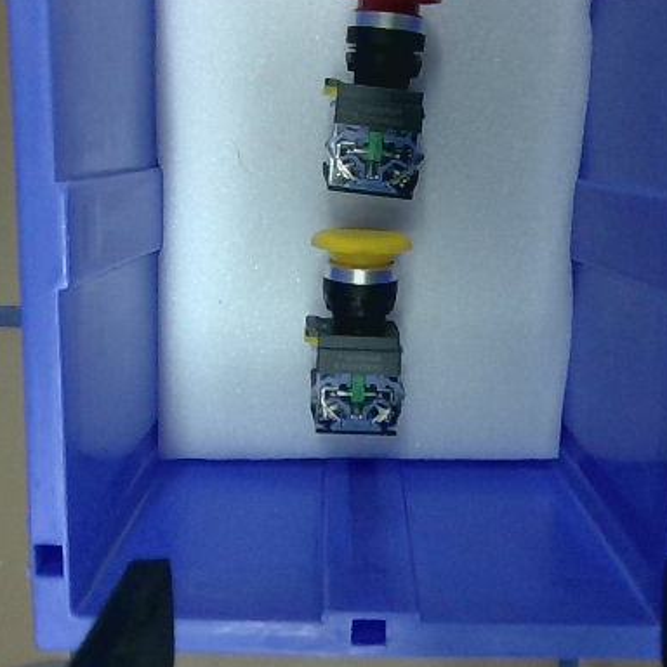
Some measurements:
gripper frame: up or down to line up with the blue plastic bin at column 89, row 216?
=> Up.
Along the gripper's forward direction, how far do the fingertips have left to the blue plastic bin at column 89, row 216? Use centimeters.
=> 9.8 centimeters.
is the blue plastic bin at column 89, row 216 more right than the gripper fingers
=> No.
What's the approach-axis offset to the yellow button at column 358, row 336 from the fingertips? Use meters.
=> 0.151 meters.
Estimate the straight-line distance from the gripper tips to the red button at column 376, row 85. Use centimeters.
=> 18.5 centimeters.
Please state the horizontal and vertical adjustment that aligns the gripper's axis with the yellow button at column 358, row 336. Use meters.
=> 0.014 meters left, 0.022 meters up.
